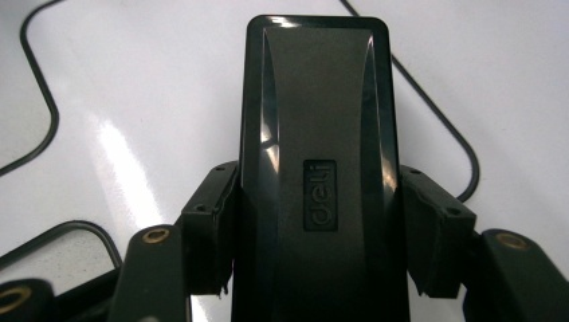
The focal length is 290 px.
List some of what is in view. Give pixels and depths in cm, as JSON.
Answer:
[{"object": "eraser", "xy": [316, 154], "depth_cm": 8.0}]

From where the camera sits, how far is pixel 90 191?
0.135m

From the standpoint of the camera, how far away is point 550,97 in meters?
0.143

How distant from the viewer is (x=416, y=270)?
0.070 meters

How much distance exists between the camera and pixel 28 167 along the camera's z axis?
5.47 inches

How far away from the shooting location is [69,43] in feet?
0.517

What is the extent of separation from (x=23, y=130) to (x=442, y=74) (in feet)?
0.702

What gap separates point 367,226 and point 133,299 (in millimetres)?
55

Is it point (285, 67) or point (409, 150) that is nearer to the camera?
point (285, 67)

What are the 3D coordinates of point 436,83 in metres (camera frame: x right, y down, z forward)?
(0.078, -0.039, 0.146)

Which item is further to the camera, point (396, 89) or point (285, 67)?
point (396, 89)

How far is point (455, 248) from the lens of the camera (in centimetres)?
6.3

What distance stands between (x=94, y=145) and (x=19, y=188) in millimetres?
39

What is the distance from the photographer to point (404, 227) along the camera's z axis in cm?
7.6

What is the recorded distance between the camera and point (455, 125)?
5.50 inches

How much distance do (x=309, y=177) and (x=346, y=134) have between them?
16 millimetres

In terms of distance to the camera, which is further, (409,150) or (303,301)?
(409,150)

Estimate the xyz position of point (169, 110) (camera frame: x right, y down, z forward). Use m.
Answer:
(-0.056, -0.025, 0.145)
